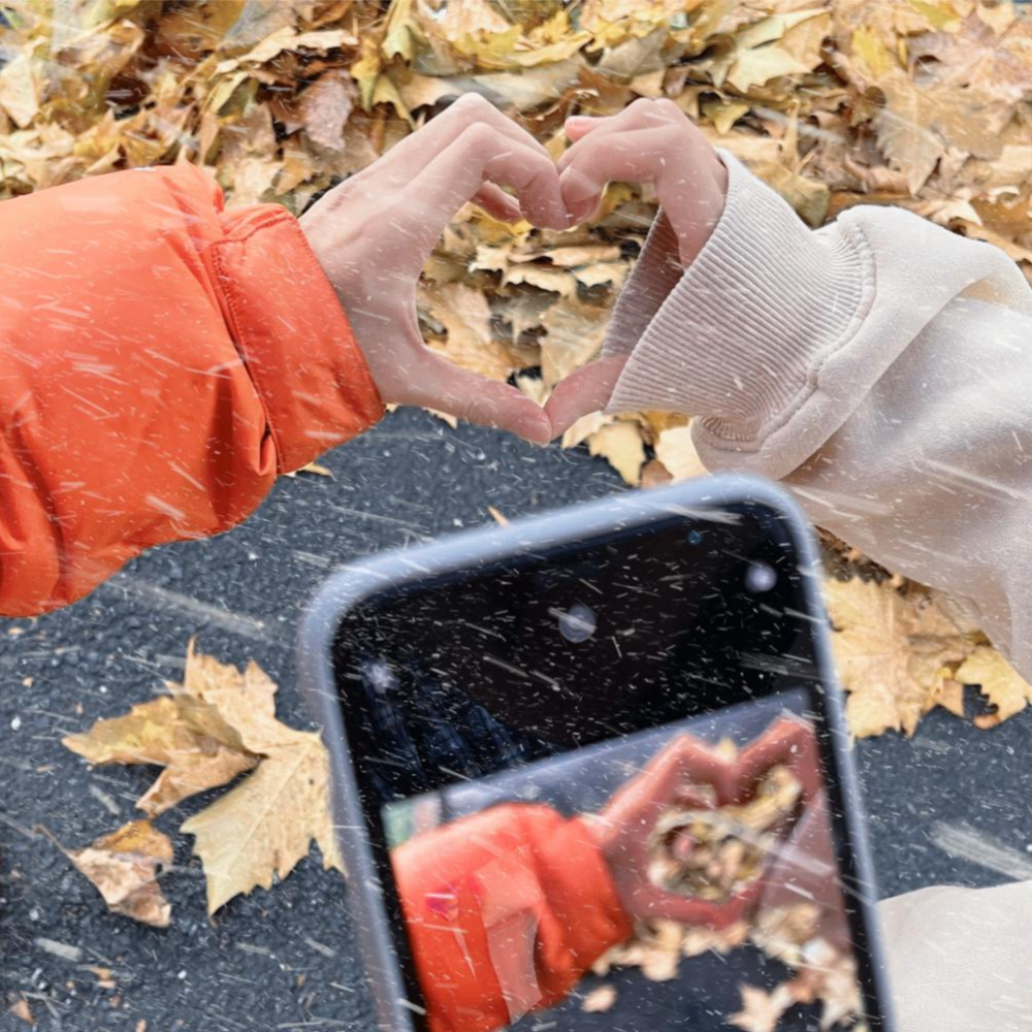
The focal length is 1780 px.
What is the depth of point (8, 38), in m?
1.143
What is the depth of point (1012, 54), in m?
1.199
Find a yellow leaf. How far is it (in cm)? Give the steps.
Pixel: (168, 748)
Edges: (65, 738), (257, 761)
Size in the image = sqrt((257 - 65)^2 + (761 - 738)^2) = 193 px
Physical size ≈ 10.9 cm
Depth = focal length * physical size / size in the image = 1780 * 10.9 / 193 = 100.5 cm
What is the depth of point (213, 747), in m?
0.998
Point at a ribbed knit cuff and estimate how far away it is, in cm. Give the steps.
Pixel: (748, 319)
Edges: (682, 412), (810, 230)
Size in the image = sqrt((810 - 682)^2 + (412 - 230)^2) = 223 px
Physical size ≈ 9.7 cm
Depth = focal length * physical size / size in the image = 1780 * 9.7 / 223 = 77.4 cm
